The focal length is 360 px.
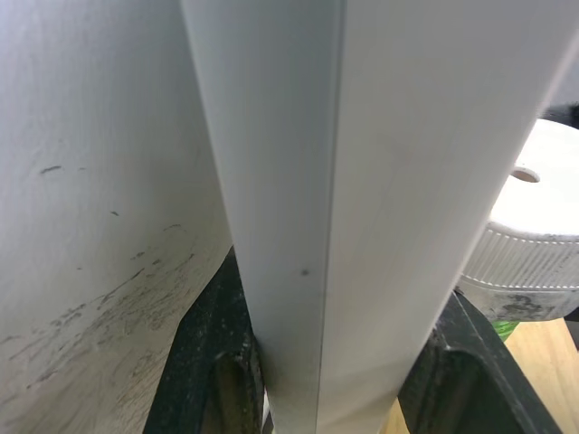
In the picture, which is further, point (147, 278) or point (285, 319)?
point (147, 278)

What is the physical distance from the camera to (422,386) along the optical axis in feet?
0.207

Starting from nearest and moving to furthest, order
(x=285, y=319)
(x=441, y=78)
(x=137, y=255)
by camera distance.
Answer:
1. (x=441, y=78)
2. (x=285, y=319)
3. (x=137, y=255)

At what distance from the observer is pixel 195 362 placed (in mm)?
58

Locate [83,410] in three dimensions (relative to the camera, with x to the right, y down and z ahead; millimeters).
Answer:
(-51, 49, 87)

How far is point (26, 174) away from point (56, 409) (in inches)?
2.20

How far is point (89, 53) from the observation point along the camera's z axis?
0.191 ft

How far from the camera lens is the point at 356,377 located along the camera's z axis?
0.207ft

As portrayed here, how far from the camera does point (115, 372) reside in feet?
0.298

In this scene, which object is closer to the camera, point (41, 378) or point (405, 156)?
point (405, 156)

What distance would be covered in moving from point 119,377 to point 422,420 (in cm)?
7.5

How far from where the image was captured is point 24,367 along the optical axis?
0.226ft

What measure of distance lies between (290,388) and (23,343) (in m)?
0.052

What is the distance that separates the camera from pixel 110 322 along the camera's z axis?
0.271ft

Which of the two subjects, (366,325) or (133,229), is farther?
(133,229)

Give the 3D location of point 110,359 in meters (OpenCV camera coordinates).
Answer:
(-0.045, 0.036, 0.088)

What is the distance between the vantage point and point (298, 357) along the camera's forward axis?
2.39 inches

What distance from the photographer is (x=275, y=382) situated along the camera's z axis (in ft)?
0.226

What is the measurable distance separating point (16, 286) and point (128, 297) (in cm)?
2.5

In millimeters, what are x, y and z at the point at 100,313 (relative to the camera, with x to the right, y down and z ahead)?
(-42, 22, 79)

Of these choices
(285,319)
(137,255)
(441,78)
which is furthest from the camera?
(137,255)
